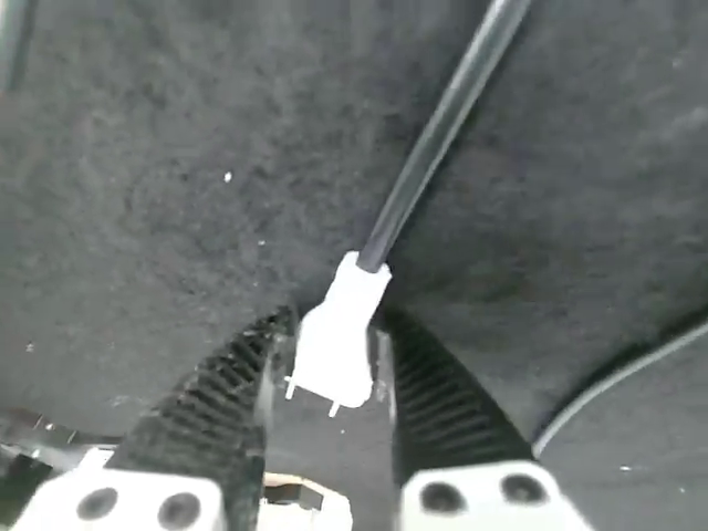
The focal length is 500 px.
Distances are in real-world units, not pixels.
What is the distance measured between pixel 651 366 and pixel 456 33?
94 millimetres

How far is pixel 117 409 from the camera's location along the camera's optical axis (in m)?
0.180

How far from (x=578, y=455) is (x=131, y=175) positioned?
0.147 m

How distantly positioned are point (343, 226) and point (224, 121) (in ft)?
0.102

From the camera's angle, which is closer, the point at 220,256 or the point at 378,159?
the point at 378,159

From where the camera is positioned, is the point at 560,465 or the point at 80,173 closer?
the point at 80,173

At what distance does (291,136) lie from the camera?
9.2 cm

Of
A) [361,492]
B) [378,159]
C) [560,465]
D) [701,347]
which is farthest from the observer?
[361,492]

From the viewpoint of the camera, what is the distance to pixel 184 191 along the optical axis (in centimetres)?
10.4

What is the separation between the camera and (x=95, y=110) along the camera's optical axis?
9.4 cm

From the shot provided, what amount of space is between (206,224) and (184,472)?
0.051 meters

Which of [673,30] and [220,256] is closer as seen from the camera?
[673,30]

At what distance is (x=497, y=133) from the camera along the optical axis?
0.085 m

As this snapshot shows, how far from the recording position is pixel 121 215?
0.112m

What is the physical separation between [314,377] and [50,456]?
170 millimetres

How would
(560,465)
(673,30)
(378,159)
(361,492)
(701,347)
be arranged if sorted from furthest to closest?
(361,492) → (560,465) → (701,347) → (378,159) → (673,30)

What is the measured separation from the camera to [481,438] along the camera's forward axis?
0.087m

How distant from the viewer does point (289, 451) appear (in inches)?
7.28

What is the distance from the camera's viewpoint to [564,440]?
0.489ft

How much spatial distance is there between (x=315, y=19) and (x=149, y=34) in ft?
0.092

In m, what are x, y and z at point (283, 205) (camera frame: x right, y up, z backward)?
(-0.013, 0.011, -0.103)

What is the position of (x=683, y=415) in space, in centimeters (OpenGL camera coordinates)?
(8.8, -4.2, -13.2)

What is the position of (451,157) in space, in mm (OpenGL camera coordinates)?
(19, 18, -90)
